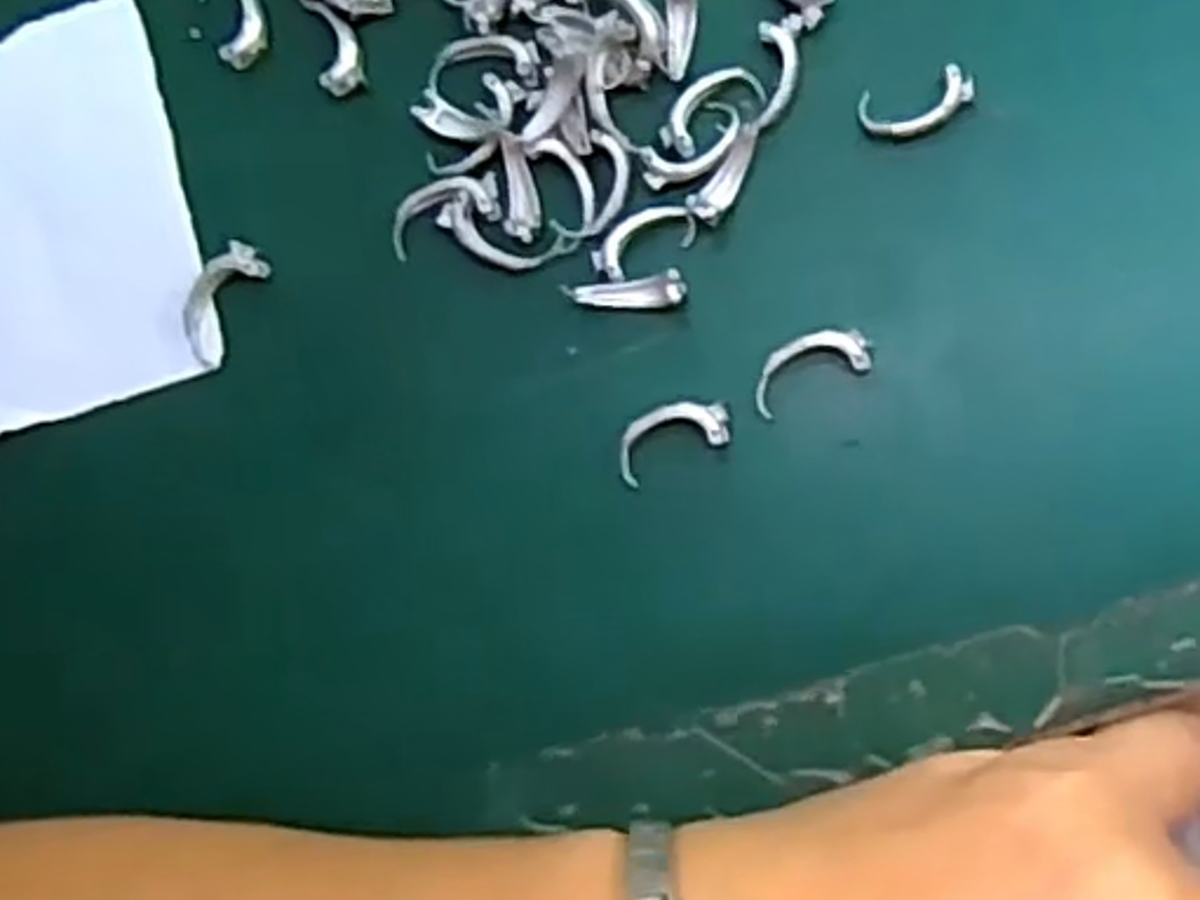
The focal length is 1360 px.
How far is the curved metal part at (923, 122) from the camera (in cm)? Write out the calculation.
Edges: (860, 127), (975, 86)
Actual span ≈ 2.3 cm
Span in the image = sqrt((975 - 860)^2 + (127 - 86)^2) = 122 px
Depth = focal length * actual span / span in the image = 1360 * 2.3 / 122 = 25.6 cm
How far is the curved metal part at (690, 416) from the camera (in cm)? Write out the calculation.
Edges: (618, 462), (728, 410)
Actual span ≈ 2.2 cm
Span in the image = sqrt((728 - 618)^2 + (462 - 410)^2) = 122 px
Depth = focal length * actual span / span in the image = 1360 * 2.2 / 122 = 24.5 cm
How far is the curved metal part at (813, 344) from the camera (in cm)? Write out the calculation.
Edges: (754, 399), (870, 342)
Actual span ≈ 2.4 cm
Span in the image = sqrt((870 - 754)^2 + (399 - 342)^2) = 129 px
Depth = focal length * actual span / span in the image = 1360 * 2.4 / 129 = 25.3 cm
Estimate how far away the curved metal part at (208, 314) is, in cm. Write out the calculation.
Edges: (255, 248), (193, 356)
Actual span ≈ 2.4 cm
Span in the image = sqrt((255 - 193)^2 + (356 - 248)^2) = 125 px
Depth = focal length * actual span / span in the image = 1360 * 2.4 / 125 = 26.1 cm
